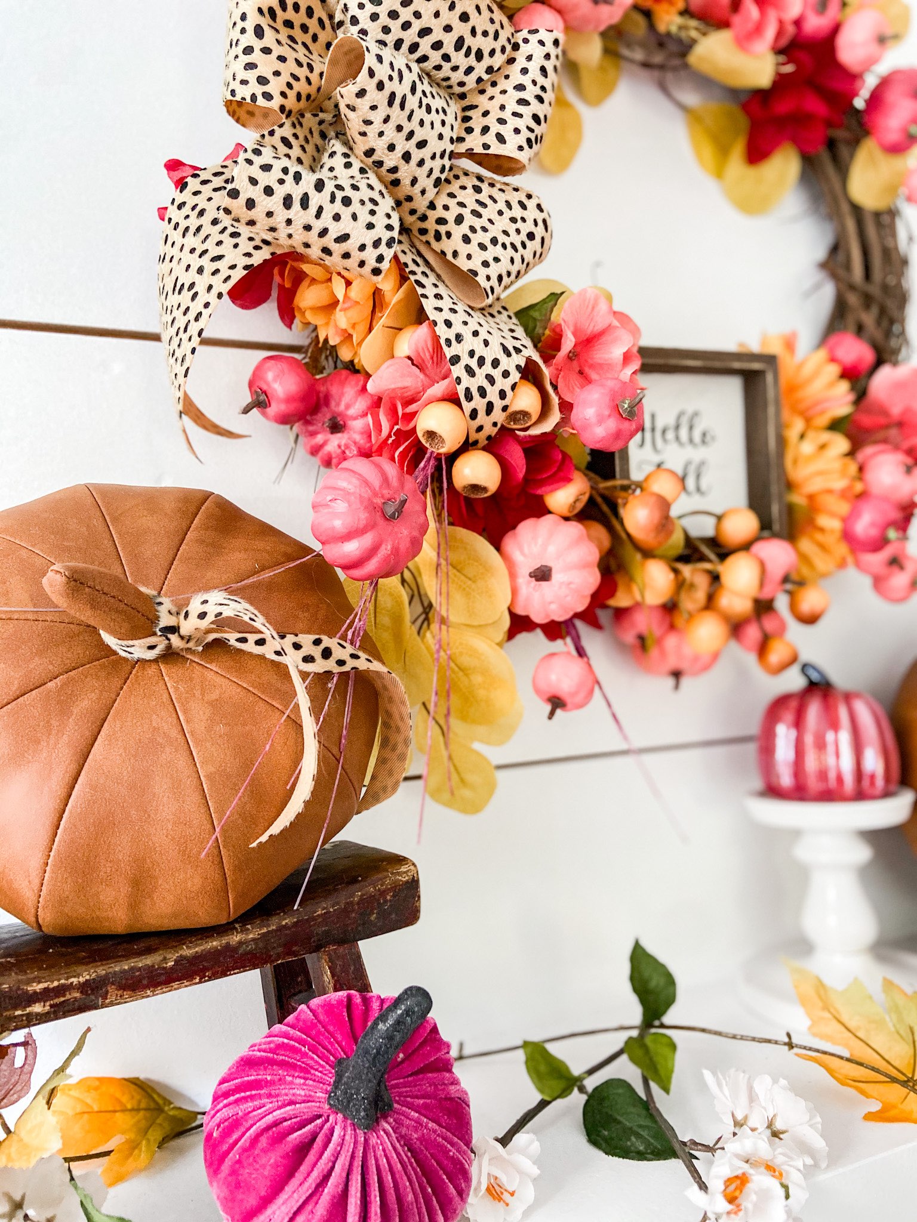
In reality, the pink mini pumpkin at 368,518 is 5 centimeters wide.
The pink mini pumpkin at 368,518 and the pink glass pumpkin at 827,744 sit about 39 centimeters from each other.
The pink glass pumpkin at 827,744 is approximately 9 centimeters in width.
